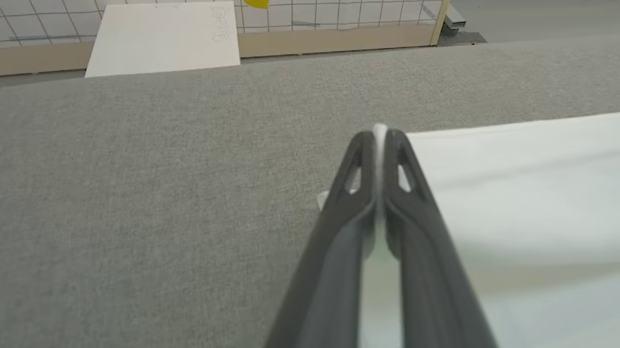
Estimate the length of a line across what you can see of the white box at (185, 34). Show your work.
Real size ≈ 22.6 cm
Endpoints: (95, 41), (236, 31)
Size in the image = √((236 − 95)² + (41 − 31)²) = 141 px
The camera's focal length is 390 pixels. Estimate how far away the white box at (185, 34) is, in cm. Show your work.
Depth = focal length × real size ÷ size in the image = 390 × 22.6 ÷ 141 = 62.5 cm
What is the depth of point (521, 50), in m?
0.367
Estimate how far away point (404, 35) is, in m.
0.934
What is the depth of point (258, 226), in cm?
20.8
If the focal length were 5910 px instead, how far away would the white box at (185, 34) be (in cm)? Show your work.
Depth = focal length × real size ÷ size in the image = 5910 × 22.6 ÷ 141 = 947.3 cm
